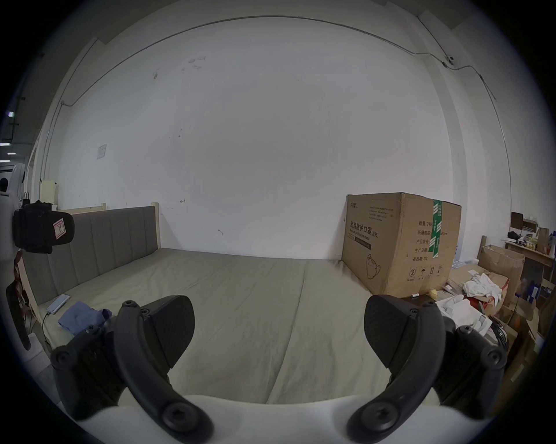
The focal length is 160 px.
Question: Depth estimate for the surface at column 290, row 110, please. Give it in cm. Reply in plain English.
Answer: The distance from the camera to the surface at column 290, row 110 is 105.4 cm.

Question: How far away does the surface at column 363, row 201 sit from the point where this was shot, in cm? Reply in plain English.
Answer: The camera sees the surface at column 363, row 201 at a depth of 89.8 cm.

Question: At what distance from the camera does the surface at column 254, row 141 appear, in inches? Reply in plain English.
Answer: Along the camera's viewing axis, the surface at column 254, row 141 is 43.0 in out.

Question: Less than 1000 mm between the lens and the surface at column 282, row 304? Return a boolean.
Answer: true

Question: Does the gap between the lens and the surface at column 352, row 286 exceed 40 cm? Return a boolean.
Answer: true

